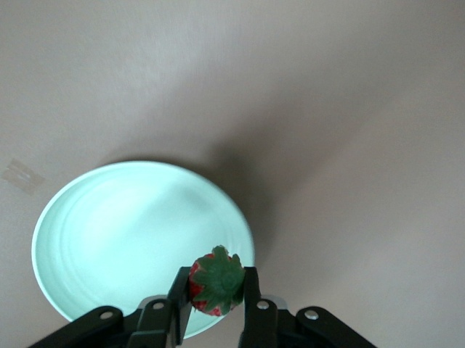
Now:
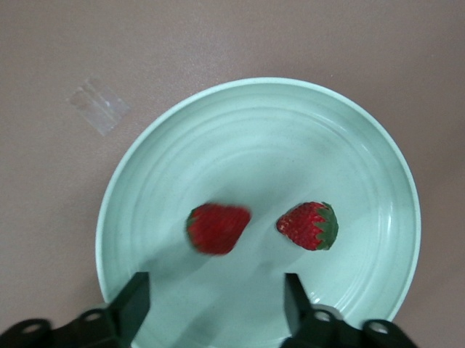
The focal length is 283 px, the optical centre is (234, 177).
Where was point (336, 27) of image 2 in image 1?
[185, 108]
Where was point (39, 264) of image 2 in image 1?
[10, 274]
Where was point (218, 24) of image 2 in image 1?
[95, 117]
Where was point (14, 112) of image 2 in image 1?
out of view
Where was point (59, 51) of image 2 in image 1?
out of view
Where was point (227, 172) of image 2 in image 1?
[118, 215]
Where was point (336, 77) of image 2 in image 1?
[190, 143]
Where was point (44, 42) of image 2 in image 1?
out of view
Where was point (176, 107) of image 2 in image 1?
[67, 188]
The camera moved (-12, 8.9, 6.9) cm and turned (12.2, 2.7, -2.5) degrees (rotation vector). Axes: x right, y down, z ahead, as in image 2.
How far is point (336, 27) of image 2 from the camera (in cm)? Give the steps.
Same point in image 1: (185, 108)
Lens distortion: small
With the camera's turn undone = (185, 108) rotated by (-12.2, -2.7, 2.5) degrees = (174, 167)
Shift in x = 174 − 336 = -162 px
Pixels from centre = 174 − 234 = -60 px
Depth = (focal length × move right − pixels from centre × move ahead) / shift = (283 × (-12) − (-60) × 6.9) / (-162) = (-3396 − (-414)) / (-162) = -2982 / (-162) = 18.4 cm
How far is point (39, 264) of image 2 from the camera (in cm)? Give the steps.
Same point in image 1: (10, 274)
Lens distortion: small
With the camera's turn undone = (10, 274) rotated by (-12.2, -2.7, 2.5) degrees = (-44, 342)
Shift in x = -44 − 39 = -83 px
Pixels from centre = -44 − 234 = -278 px
Depth = (focal length × move right − pixels from centre × move ahead) / shift = (283 × (-12) − (-278) × 6.9) / (-83) = (-3396 − (-1918.2)) / (-83) = -1477.8 / (-83) = 17.8 cm
